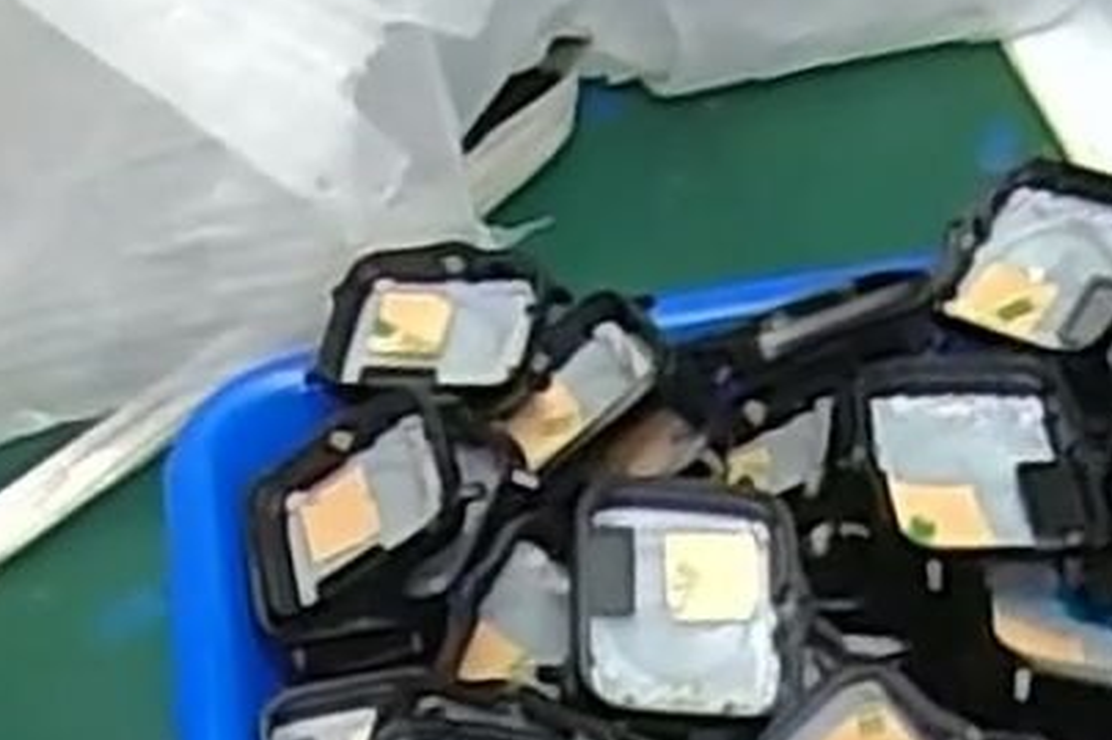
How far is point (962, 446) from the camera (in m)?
0.337
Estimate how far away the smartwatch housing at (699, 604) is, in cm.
33.5
